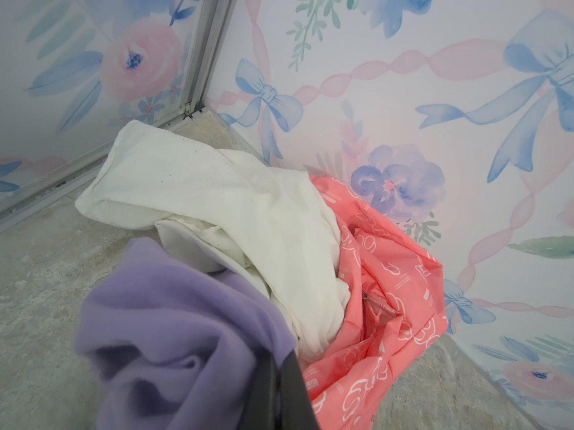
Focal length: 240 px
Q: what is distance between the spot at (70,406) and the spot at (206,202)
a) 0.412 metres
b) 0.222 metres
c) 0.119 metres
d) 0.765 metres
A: b) 0.222 metres
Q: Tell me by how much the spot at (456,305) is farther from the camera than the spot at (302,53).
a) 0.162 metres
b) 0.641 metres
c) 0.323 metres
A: a) 0.162 metres
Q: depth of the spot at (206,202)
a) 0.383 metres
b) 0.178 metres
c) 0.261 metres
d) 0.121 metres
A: c) 0.261 metres
